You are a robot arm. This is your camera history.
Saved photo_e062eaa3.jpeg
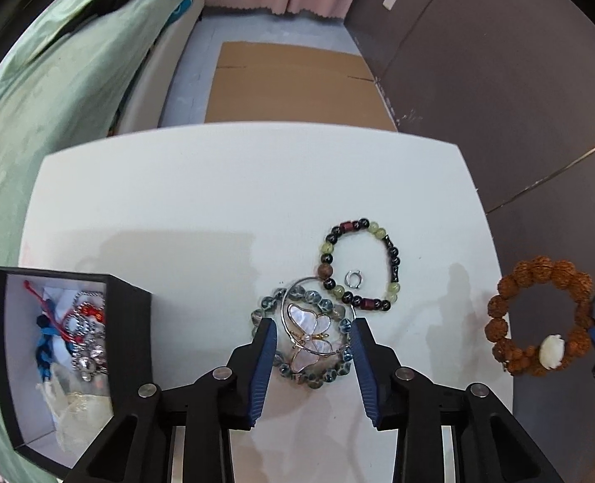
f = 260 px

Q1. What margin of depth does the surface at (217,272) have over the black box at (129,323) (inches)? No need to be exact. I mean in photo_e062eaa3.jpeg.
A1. Something like 2 inches.

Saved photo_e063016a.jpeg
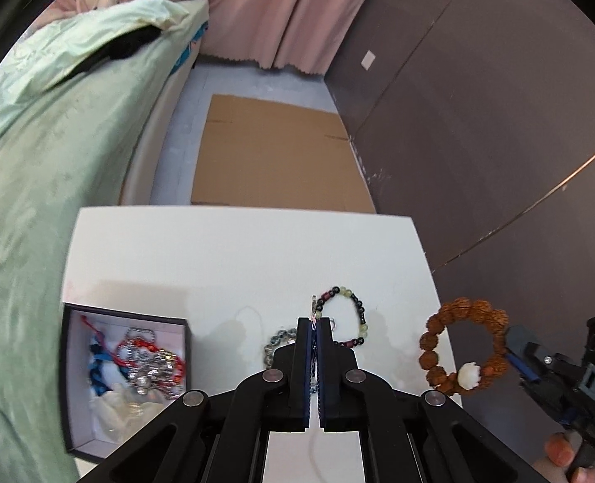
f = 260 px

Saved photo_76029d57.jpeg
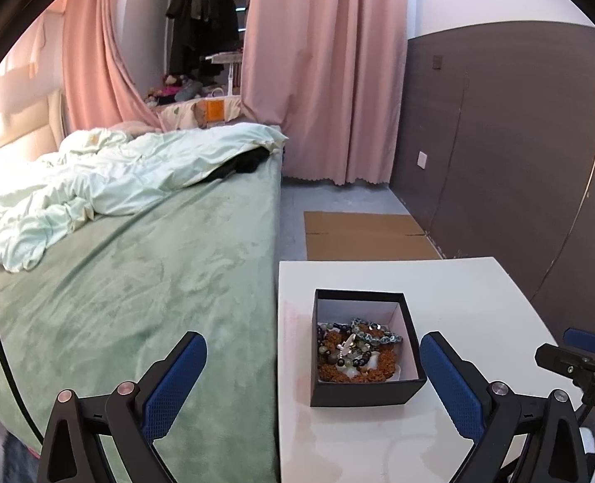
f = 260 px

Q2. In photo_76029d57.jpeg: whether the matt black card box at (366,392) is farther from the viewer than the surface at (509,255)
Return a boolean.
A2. false

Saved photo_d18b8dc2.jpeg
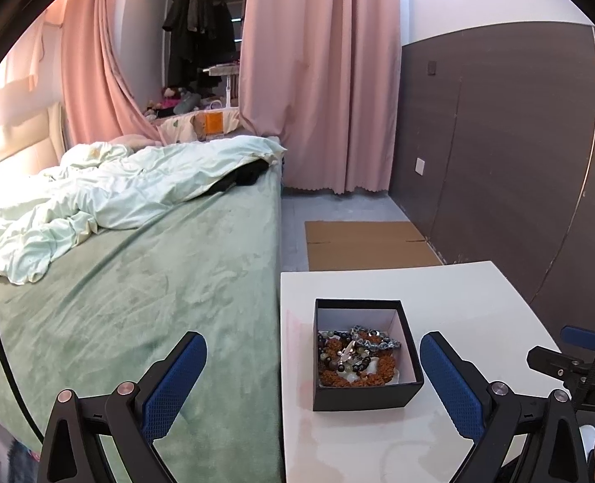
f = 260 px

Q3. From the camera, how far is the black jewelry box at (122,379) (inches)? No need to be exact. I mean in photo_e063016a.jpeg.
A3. It's roughly 6 inches from the lens.

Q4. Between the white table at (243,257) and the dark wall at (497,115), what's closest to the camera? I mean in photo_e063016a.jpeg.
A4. The white table, it seems.

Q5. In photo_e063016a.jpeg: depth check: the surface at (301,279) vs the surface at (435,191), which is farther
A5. It's the surface at (435,191).

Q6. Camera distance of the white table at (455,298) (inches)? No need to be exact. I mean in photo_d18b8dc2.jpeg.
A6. 14 inches from the camera.

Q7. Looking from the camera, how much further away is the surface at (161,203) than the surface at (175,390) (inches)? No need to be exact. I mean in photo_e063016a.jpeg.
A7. The surface at (161,203) is 22 inches farther back.

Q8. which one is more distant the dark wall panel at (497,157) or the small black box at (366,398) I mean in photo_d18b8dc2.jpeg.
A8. It's the dark wall panel.

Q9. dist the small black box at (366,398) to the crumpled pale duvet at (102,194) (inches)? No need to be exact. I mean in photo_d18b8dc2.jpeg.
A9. About 31 inches, straight-line.

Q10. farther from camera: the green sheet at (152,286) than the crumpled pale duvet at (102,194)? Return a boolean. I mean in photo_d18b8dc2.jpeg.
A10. false

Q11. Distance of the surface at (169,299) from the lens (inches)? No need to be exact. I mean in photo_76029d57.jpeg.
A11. Around 13 inches.

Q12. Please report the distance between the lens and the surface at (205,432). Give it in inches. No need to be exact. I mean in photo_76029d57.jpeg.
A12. 7 inches, roughly.

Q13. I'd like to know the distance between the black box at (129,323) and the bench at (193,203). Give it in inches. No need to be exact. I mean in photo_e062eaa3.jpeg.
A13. Estimated: 4 inches.

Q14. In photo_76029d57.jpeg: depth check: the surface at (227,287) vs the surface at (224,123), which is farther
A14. Farther: the surface at (224,123)

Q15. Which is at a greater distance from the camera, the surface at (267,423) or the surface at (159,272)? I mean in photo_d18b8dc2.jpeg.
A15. I think the surface at (159,272).

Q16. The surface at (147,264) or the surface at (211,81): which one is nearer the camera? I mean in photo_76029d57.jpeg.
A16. The surface at (147,264) is nearer.

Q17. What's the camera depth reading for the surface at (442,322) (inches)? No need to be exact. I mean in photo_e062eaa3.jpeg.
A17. Its depth is about 7 inches.

